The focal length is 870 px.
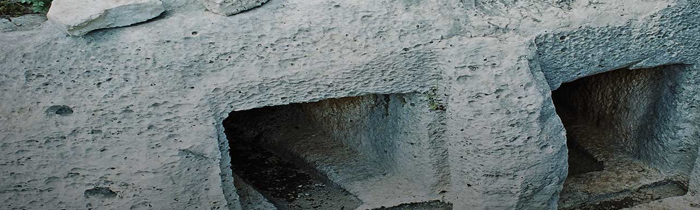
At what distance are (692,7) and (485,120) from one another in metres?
1.04

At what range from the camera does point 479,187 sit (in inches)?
144

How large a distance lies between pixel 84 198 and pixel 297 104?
1.58 meters

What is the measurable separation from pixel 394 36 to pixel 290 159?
1339 millimetres

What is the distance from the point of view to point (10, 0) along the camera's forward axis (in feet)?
12.4

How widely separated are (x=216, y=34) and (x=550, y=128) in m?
1.39

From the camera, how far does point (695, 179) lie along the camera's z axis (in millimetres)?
4164

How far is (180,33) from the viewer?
3.32 m

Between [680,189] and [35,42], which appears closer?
[35,42]

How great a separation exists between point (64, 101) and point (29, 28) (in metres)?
0.47

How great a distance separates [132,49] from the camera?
3292 millimetres

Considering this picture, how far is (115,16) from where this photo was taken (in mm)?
3306

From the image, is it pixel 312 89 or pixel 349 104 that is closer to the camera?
pixel 312 89

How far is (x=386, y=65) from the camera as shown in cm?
340

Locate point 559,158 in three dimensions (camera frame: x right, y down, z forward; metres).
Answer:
(0.89, 0.23, 3.62)

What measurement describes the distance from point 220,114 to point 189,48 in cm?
28

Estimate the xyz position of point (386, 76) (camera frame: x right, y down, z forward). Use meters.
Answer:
(0.15, -0.11, 3.43)

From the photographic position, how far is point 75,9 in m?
3.32

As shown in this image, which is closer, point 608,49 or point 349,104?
point 608,49

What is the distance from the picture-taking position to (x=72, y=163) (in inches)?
132

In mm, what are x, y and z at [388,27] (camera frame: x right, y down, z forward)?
(150, -304, 3392)
